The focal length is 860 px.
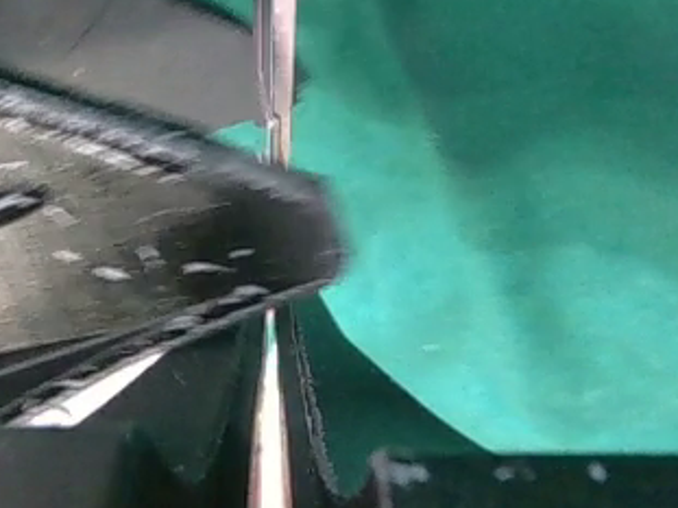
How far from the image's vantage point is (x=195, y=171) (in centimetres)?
8.5

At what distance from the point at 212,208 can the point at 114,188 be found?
1.0 cm

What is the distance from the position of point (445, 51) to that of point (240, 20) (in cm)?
3.8

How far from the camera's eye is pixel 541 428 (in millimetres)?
243

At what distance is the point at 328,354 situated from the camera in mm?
98

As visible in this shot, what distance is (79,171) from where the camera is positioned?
0.083m

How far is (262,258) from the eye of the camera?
0.093 metres

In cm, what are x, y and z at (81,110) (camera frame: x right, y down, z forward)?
(-2.5, -1.4, 8.1)

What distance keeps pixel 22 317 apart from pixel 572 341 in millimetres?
129

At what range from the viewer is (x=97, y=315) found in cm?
9.3

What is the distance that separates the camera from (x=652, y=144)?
12.3 centimetres

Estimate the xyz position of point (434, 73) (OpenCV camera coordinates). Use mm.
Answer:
(15, -28, 132)

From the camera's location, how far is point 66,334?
0.305 ft

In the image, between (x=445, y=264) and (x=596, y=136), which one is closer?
(x=596, y=136)

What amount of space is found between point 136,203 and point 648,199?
8.3cm

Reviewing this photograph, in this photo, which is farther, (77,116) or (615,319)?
(615,319)

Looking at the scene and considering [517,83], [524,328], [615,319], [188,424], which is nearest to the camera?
[188,424]
